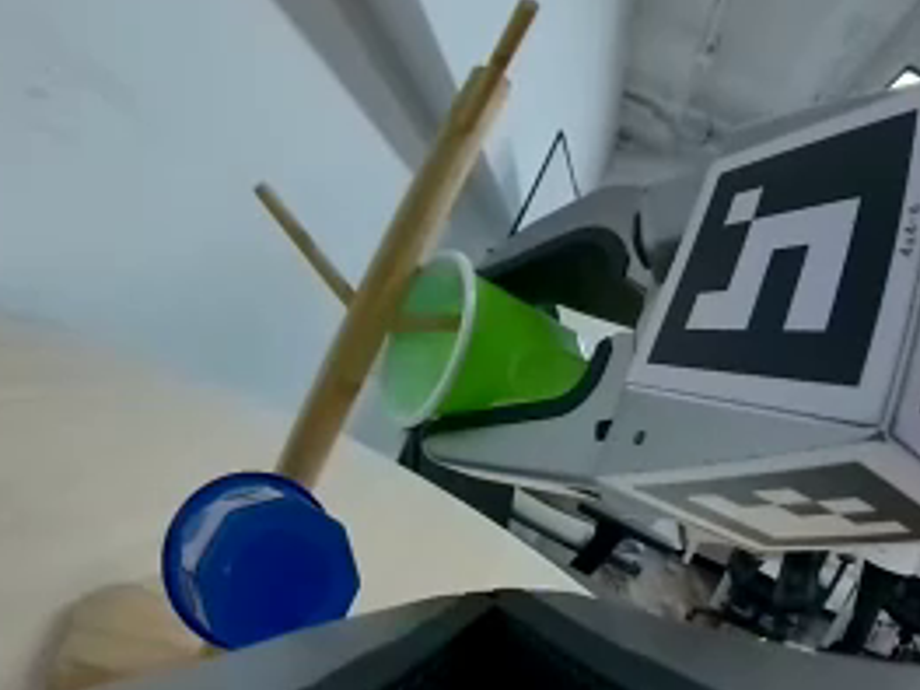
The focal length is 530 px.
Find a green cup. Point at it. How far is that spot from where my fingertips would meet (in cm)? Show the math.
Where the fingertips would meet: pixel (530, 563), depth ≈ 11.0 cm
Green cup: pixel (501, 355), depth ≈ 19.9 cm
Forward = object depth − fingertip depth = 19.9 − 11.0 = 8.9 cm
Right of the fingertips ≈ -0.5 cm
Down from the fingertips ≈ -4.0 cm
Straight-line distance = √(forward² + right² + down²) = √(8.9² + (-0.5)² + (-4.0)²) = 9.8 cm
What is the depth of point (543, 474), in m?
0.161
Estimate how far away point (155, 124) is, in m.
0.671
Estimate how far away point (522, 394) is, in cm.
20.3
